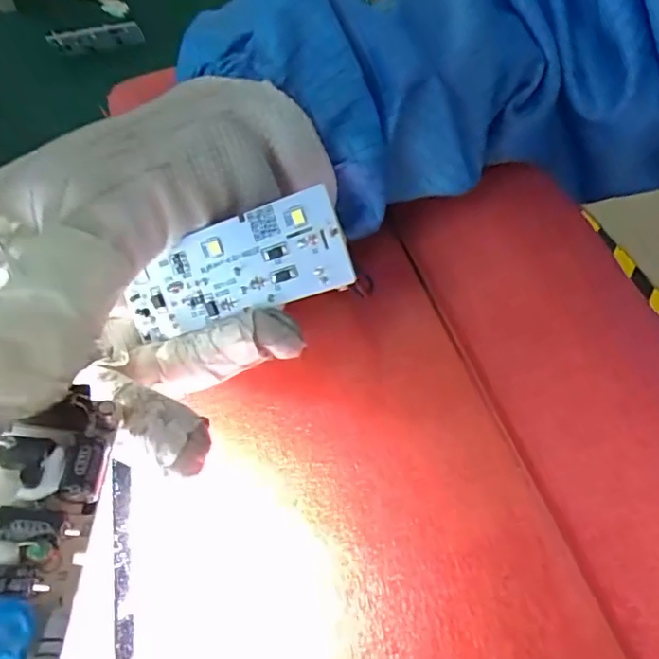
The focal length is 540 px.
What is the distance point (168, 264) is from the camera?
14.4cm

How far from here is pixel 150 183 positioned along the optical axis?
12.7cm

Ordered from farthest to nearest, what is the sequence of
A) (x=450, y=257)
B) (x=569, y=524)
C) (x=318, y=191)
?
(x=450, y=257) → (x=569, y=524) → (x=318, y=191)

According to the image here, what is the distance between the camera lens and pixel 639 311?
199mm

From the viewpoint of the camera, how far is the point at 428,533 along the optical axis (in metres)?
0.15

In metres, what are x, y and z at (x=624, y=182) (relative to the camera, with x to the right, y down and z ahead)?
(0.148, -0.074, 0.271)

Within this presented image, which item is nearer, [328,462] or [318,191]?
[318,191]

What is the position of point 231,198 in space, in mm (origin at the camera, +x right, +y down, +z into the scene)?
(-26, -35, 145)

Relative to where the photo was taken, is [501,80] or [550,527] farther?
[501,80]

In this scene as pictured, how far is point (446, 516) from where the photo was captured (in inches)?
5.97

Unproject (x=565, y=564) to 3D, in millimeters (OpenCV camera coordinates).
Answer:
(61, 61, 141)

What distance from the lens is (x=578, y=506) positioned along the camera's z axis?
150 mm

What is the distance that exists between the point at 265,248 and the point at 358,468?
0.07 meters

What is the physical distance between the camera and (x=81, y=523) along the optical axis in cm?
10.9

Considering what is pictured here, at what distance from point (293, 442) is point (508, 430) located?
0.220 ft

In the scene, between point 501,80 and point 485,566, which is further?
point 501,80

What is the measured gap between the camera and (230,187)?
0.473 ft

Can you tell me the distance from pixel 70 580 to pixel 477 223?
0.19 m

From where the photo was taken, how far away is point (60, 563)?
4.08 inches

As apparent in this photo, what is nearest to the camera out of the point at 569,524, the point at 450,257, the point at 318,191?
the point at 318,191

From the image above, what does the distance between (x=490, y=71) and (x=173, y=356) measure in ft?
0.56

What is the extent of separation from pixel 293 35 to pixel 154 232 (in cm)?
8.7

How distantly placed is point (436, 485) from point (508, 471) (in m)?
0.02
